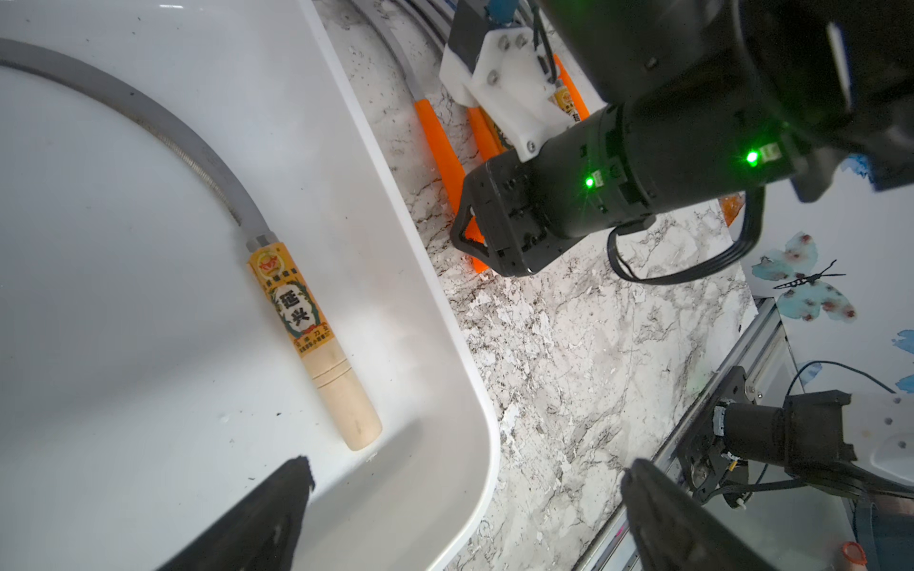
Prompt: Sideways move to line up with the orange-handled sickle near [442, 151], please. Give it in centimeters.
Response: 1.4 cm left

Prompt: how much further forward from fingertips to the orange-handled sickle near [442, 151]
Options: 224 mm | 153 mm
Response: 224 mm

